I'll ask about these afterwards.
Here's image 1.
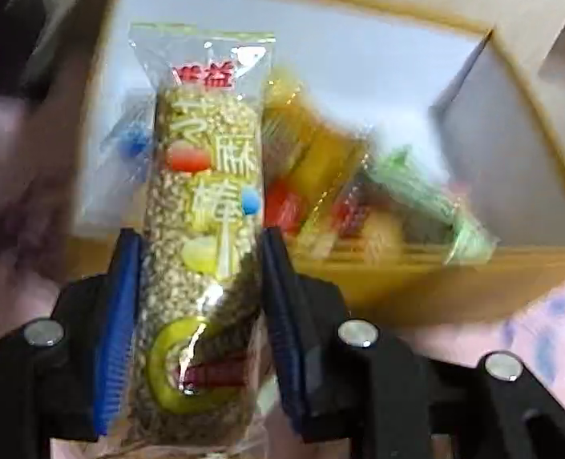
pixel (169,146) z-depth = 12.0 cm.
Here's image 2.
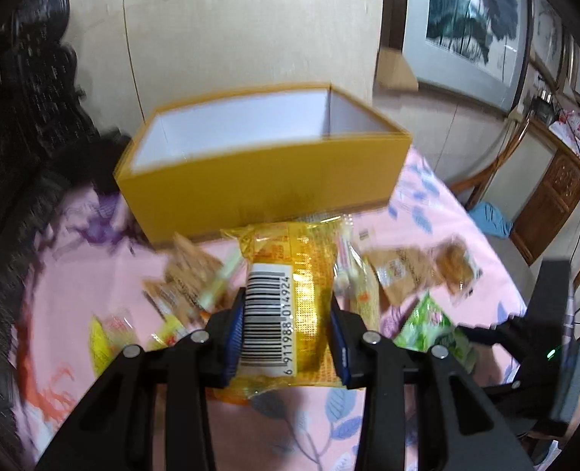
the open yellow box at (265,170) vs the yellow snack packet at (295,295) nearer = The yellow snack packet.
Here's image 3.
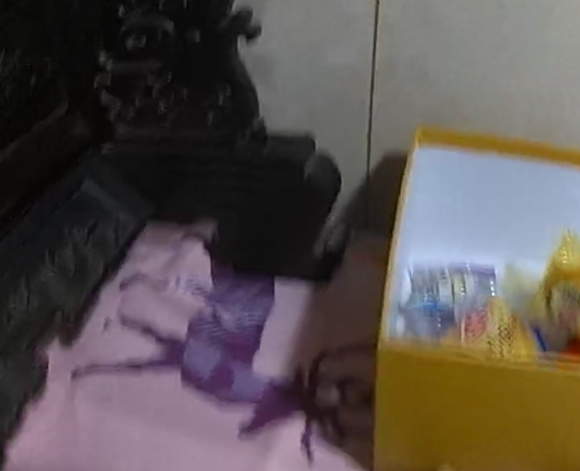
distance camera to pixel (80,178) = 38.9 cm.
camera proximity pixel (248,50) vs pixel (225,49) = Pixel (225,49).
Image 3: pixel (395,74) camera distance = 39.9 cm.
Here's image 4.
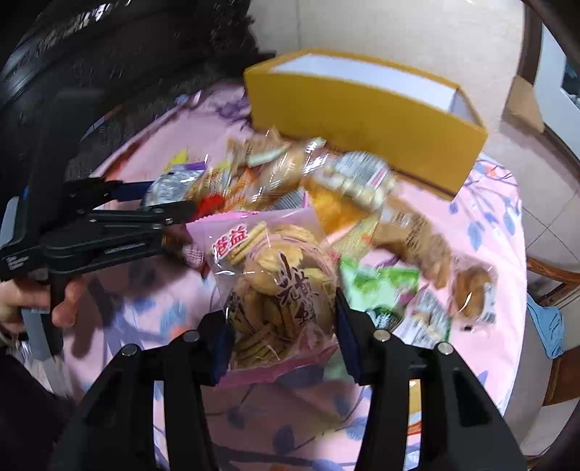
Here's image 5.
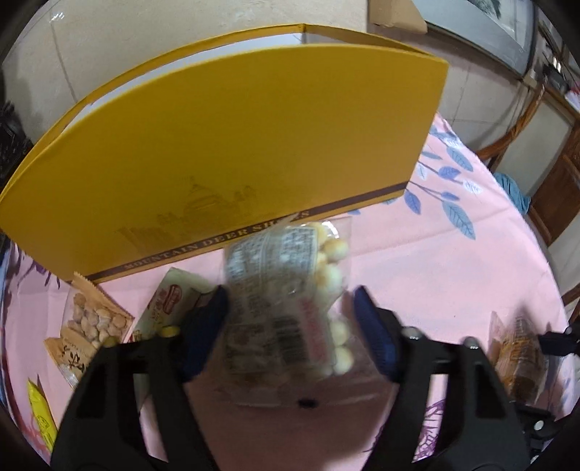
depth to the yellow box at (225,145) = 8.9 cm.
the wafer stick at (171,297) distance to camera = 12.0 cm.
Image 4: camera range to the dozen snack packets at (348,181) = 21.6 cm.
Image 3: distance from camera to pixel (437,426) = 23.2 cm.
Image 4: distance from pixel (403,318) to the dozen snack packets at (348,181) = 14.1 cm.
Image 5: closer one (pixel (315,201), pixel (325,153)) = Pixel (325,153).
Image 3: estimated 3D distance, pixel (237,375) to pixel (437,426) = 15.9 cm.
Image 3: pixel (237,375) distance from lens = 35.0 cm.
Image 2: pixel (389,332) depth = 20.4 cm.
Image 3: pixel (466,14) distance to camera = 35.5 cm.
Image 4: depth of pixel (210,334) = 7.7 cm.
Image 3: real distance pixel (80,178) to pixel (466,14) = 31.2 cm.
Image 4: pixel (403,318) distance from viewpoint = 15.4 cm.
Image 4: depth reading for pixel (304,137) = 30.1 cm.
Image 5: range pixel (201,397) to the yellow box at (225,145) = 13.8 cm.
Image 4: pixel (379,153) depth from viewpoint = 25.7 cm.
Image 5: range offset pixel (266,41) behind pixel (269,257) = 10.8 cm.
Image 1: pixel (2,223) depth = 28.8 cm.
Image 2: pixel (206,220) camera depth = 24.2 cm.
